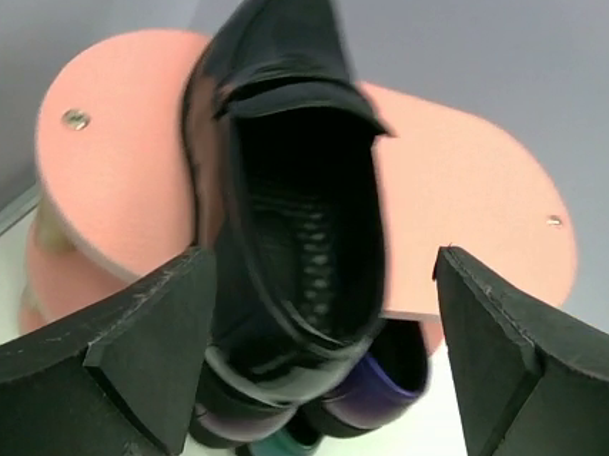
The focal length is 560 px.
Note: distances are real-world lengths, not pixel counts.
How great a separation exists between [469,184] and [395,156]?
0.067 meters

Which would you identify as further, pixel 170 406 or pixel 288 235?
pixel 288 235

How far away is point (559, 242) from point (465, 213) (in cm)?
9.6

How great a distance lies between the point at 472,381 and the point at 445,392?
70.9 centimetres

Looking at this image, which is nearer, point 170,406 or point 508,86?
point 170,406

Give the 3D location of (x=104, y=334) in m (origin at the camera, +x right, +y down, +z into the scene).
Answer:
(-0.031, 0.016, 0.090)

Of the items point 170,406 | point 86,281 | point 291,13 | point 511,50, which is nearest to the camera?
point 170,406

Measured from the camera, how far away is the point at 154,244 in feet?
0.979

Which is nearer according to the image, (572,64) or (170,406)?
(170,406)

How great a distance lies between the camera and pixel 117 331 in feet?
0.299

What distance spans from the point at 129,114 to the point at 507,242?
0.277 m

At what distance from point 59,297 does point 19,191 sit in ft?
0.935

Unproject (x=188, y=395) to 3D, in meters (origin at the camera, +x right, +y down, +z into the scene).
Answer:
(-0.025, 0.036, 0.126)

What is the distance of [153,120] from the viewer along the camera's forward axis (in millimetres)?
331

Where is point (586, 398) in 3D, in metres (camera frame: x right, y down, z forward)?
(0.029, 0.017, 0.055)

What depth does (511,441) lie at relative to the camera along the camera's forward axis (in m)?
0.083

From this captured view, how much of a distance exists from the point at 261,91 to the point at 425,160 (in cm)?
18.0

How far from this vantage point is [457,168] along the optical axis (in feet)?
1.390

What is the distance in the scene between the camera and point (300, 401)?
0.813 feet

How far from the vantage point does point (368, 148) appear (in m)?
0.280

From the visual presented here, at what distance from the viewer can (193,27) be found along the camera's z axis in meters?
0.763

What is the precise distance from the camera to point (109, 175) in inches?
11.99

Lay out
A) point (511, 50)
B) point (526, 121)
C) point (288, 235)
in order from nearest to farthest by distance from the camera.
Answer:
point (288, 235) → point (511, 50) → point (526, 121)
